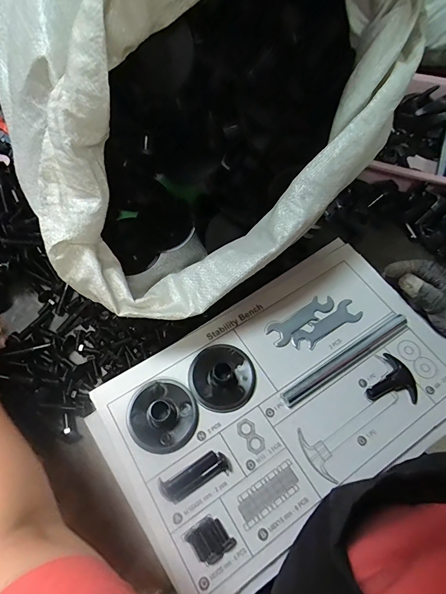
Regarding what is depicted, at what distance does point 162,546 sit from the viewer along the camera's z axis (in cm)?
31.6

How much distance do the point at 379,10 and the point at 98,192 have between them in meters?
0.324

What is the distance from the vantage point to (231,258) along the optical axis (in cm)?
35.6

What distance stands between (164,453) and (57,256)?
8.41 inches

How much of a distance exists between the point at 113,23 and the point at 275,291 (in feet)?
1.001

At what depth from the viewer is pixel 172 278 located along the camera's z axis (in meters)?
0.382

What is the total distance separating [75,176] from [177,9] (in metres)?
0.154

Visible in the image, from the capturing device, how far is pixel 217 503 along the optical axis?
33.0cm

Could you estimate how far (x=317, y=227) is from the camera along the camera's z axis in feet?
1.684

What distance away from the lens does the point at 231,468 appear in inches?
13.54

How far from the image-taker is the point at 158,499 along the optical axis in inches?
12.99

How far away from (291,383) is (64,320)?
28.8cm

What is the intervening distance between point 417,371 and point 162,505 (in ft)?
1.002

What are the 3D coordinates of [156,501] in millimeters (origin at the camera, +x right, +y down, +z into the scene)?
(-63, 194, 330)

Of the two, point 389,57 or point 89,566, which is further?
point 389,57

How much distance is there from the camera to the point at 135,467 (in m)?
0.342

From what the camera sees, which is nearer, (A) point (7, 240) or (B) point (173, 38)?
(B) point (173, 38)

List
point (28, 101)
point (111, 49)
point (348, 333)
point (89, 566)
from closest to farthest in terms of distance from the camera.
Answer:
1. point (89, 566)
2. point (111, 49)
3. point (28, 101)
4. point (348, 333)

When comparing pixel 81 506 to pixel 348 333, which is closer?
pixel 81 506

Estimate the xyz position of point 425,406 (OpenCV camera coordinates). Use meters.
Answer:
(0.219, 0.119, 0.377)

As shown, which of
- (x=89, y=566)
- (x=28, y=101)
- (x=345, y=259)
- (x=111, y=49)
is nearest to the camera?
(x=89, y=566)

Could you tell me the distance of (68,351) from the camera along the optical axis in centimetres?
42.3

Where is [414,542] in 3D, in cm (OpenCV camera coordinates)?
(12.4, 15.9, 22.6)
